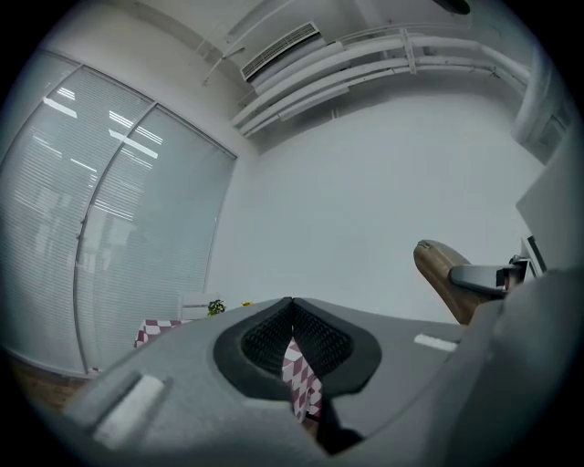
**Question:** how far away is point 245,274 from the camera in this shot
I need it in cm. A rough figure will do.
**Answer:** About 121 cm.

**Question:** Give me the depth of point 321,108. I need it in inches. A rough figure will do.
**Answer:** About 53 in.

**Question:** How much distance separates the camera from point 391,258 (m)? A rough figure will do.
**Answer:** About 0.64 m.

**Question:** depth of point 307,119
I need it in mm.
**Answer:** About 1407 mm.

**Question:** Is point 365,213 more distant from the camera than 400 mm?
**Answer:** Yes.

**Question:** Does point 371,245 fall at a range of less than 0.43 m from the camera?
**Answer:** No.

